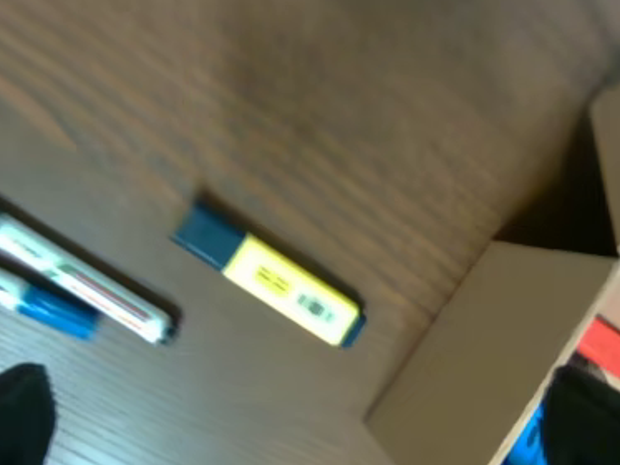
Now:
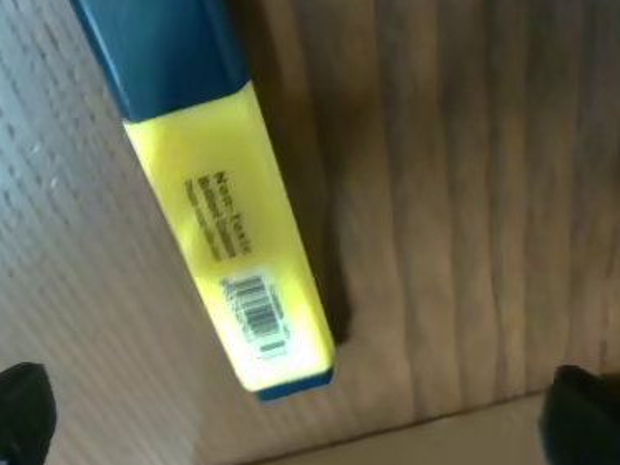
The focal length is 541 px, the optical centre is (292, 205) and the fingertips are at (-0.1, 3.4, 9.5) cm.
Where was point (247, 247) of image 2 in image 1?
[287, 283]
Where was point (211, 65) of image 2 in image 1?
[232, 235]
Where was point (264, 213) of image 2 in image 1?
[285, 269]
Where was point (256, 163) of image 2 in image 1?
[268, 254]
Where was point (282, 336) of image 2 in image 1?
[328, 310]
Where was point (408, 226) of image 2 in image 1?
[342, 241]
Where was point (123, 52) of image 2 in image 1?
[206, 249]
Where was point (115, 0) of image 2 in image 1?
[195, 238]
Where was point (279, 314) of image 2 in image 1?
[319, 302]
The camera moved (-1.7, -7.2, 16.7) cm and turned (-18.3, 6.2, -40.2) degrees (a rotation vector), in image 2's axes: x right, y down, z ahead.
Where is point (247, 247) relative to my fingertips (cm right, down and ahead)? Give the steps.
Match in image 1: (287, 283)
Lens distortion: small
With the camera's turn undone = (287, 283) rotated by (18.3, -6.2, 40.2) degrees = (241, 80)
Shift in y = 80 − 247 = -167 px
Pixels from centre = 80 − 205 = -125 px
Depth = (focal length × move down − pixels from centre × move ahead) ÷ shift = (541 × (-7.2) − (-125) × 16.7) ÷ (-167) = (-3895.2 − (-2087.5)) ÷ (-167) = -1807.7 ÷ (-167) = 10.8 cm
Right of the camera = (x − centre x) × depth ÷ focal length = (247 − 292) × 10.8 ÷ 541 = -0.9 cm
Down from the camera = (y − centre y) × depth ÷ focal length = (247 − 205) × 10.8 ÷ 541 = 0.8 cm
From the fingertips = (right, down, depth) − fingertips = (-0.9, 0.8, 10.8) − (-0.1, 3.4, 9.5) = (-0.8, -2.6, 1.3) cm
If I closed now, would that point be between the fingertips? no
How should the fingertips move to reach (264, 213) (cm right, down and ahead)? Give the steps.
Match in image 1: (285, 269)
Lens distortion: small
With the camera's turn undone = (285, 269) rotated by (18.3, -6.2, 40.2) degrees = (249, 68)
Shift in y = 68 − 213 = -145 px
Pixels from centre = 68 − 205 = -137 px
Depth = (focal length × move down − pixels from centre × move ahead) ÷ shift = (541 × (-7.2) − (-137) × 16.7) ÷ (-145) = (-3895.2 − (-2287.9)) ÷ (-145) = -1607.3 ÷ (-145) = 11.1 cm
Right of the camera = (x − centre x) × depth ÷ focal length = (264 − 292) × 11.1 ÷ 541 = -0.6 cm
Down from the camera = (y − centre y) × depth ÷ focal length = (213 − 205) × 11.1 ÷ 541 = 0.2 cm
From the fingertips = (right, down, depth) − fingertips = (-0.6, 0.2, 11.1) − (-0.1, 3.4, 9.5) = (-0.5, -3.2, 1.6) cm
If I closed now, would that point be between the fingertips? no
